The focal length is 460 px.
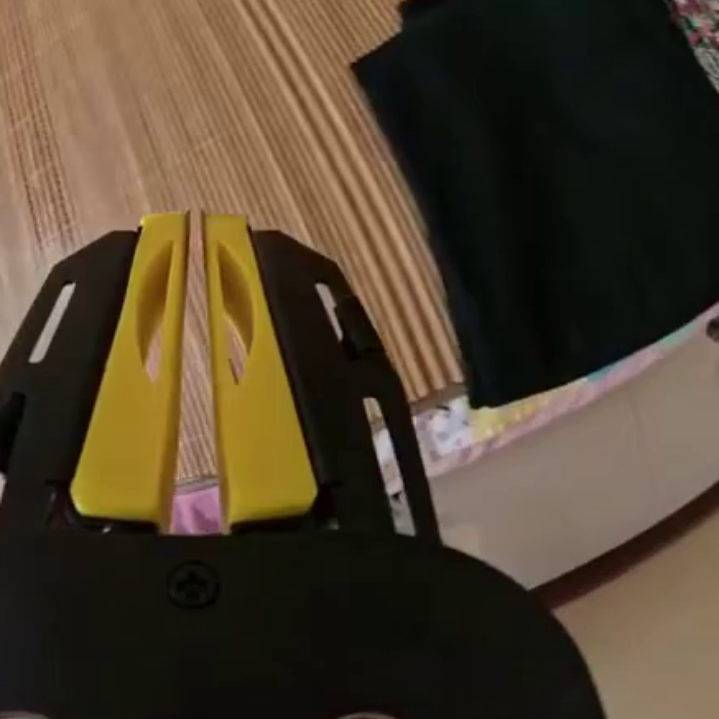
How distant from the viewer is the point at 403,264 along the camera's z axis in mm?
343

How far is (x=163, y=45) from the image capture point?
12.86 inches

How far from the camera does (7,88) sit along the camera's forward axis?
0.340 metres

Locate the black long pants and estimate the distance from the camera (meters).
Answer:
[570, 150], 0.295 meters

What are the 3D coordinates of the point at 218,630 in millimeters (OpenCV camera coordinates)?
(-13, 32, 49)

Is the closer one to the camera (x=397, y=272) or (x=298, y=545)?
(x=298, y=545)

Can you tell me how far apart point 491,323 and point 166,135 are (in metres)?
0.305

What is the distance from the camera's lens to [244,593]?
5.2 centimetres

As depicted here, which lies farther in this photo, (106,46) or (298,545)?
(106,46)

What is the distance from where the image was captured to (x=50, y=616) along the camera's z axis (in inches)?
1.68

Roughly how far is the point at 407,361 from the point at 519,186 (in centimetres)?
14.5

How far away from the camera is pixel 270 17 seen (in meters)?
0.319

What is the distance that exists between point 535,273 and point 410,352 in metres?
0.104

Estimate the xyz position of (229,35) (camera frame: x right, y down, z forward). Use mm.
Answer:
(-98, -281, 323)

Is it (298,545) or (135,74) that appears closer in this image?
(298,545)

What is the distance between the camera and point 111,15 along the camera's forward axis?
32.2cm

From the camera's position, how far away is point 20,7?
322mm

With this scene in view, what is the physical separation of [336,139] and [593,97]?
19.6 centimetres
